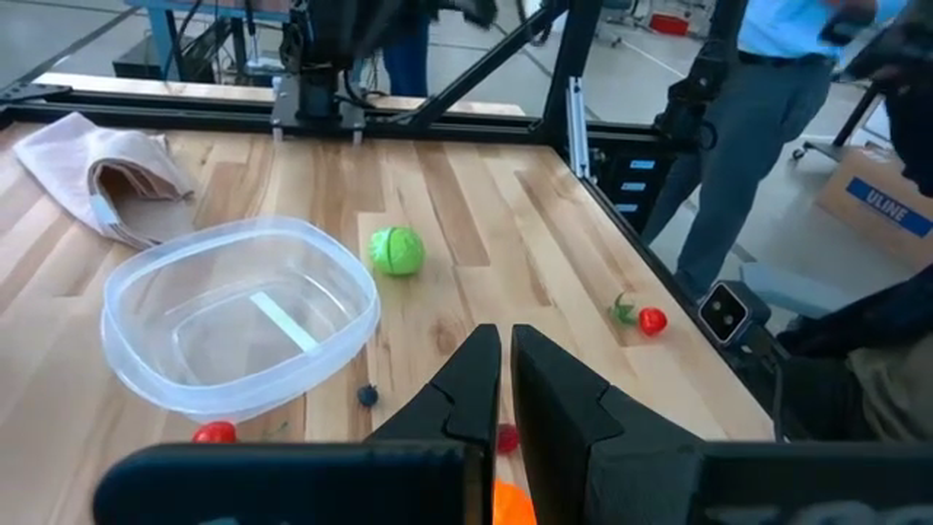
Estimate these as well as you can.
Width of the green fruit seen at (x=397, y=247) please. Use a full sentence.

The green fruit seen at (x=397, y=247) measures 2.0 in across.

